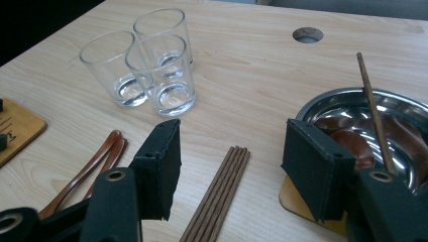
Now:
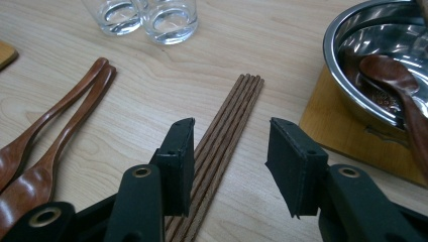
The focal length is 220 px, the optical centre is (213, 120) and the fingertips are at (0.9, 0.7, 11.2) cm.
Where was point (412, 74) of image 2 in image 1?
[369, 145]
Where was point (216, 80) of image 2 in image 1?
[210, 151]
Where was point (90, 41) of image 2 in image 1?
[106, 113]
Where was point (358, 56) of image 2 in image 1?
[330, 130]
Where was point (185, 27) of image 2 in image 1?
[185, 101]
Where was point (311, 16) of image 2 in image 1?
[291, 89]
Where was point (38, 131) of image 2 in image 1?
[63, 200]
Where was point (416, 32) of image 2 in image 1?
[369, 114]
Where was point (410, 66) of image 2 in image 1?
[368, 139]
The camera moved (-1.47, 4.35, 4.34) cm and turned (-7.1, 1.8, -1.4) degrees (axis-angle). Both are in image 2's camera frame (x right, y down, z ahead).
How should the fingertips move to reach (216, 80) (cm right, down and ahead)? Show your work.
In image 1: (210, 151)
Lens distortion: small
With the camera's turn undone = (210, 151) rotated by (7.1, -1.8, 1.4) degrees = (203, 123)
Shift in y = 123 - 80 = 43 px
Pixels from centre = 123 - 120 = 3 px
Depth = (focal length * move down - pixels from centre * move ahead) / shift = (220 * 4.35 - 3 * 4.34) / 43 = (957 - 13.02) / 43 = 943.98 / 43 = 22.0 cm
Right of the camera = (x - centre x) * depth / focal length = (216 - 213) * 22.0 / 220 = 0.3 cm
Down from the camera = (y - centre y) * depth / focal length = (80 - 120) * 22.0 / 220 = -4.0 cm
Offset = (right, down, depth) - fingertips = (0.3, -4.0, 22.0) - (0.9, 0.7, 11.2) = (-0.6, -4.7, 10.8) cm
Between the fingers? no
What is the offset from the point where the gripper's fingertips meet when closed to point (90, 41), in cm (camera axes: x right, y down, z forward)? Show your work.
In image 1: (106, 113)
Lens distortion: small
With the camera's turn undone = (106, 113) rotated by (7.1, -1.8, 1.4) degrees = (96, 82)
Shift in y = 82 - 41 = 41 px
Pixels from centre = 82 - 120 = -38 px
Depth = (focal length * move down - pixels from centre * move ahead) / shift = (220 * 4.35 - (-38) * 4.34) / 41 = (957 - (-164.92)) / 41 = 1121.92 / 41 = 27.4 cm
Right of the camera ≈ -15.5 cm
Down from the camera ≈ -9.9 cm
Offset = (right, down, depth) - fingertips = (-15.5, -9.9, 27.4) - (0.9, 0.7, 11.2) = (-16.4, -10.6, 16.2) cm
Between the fingers? no
